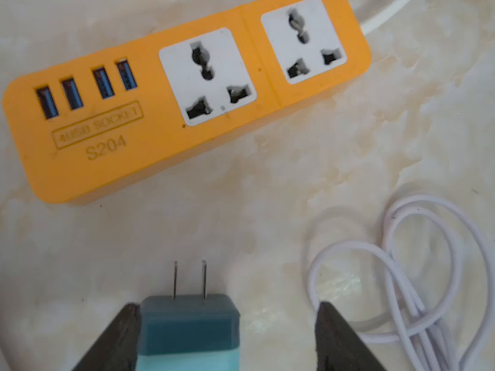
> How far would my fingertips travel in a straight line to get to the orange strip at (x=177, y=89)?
8.2 centimetres
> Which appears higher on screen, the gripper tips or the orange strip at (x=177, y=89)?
the orange strip at (x=177, y=89)
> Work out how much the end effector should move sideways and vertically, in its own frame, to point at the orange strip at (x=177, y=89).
left by 2.2 centimetres / up by 5.4 centimetres
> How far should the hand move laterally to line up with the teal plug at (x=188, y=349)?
left by 1.6 centimetres
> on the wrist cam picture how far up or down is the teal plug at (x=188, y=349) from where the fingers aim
down by 2.3 centimetres
